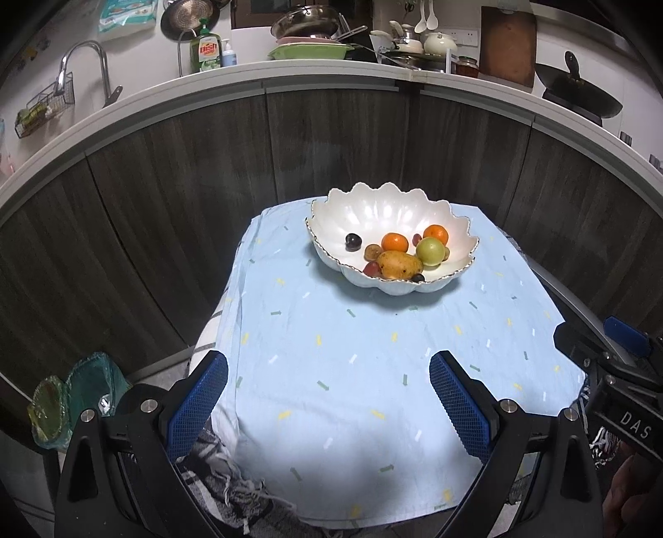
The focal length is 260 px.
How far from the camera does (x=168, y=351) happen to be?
682mm

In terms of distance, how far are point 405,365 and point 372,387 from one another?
51 millimetres

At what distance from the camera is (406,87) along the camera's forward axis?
0.563 metres

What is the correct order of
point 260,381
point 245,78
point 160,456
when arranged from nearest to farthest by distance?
point 160,456 < point 260,381 < point 245,78

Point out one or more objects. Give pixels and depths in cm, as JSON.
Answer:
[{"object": "white scalloped bowl", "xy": [375, 215], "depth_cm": 48.9}, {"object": "yellow-brown mango", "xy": [399, 265], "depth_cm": 35.7}, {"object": "dark plum", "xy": [353, 240], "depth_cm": 41.7}, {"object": "green apple", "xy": [430, 250], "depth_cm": 37.2}]

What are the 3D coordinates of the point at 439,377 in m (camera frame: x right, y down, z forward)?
(0.049, 0.042, 0.099)

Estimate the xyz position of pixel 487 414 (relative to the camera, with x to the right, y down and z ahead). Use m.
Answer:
(0.051, 0.043, 0.062)

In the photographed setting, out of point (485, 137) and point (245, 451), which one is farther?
point (485, 137)

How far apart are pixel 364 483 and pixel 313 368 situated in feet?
0.476

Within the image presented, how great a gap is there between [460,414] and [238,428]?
21.1 centimetres

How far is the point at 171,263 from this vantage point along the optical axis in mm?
537

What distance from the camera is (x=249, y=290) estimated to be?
0.369 m

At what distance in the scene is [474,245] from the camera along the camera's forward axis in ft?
1.155

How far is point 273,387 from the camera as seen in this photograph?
266mm

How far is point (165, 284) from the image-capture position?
0.556 meters

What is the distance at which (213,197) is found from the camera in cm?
50.8

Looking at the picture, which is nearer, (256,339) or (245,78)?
(256,339)

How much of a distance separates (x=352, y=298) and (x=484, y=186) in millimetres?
494
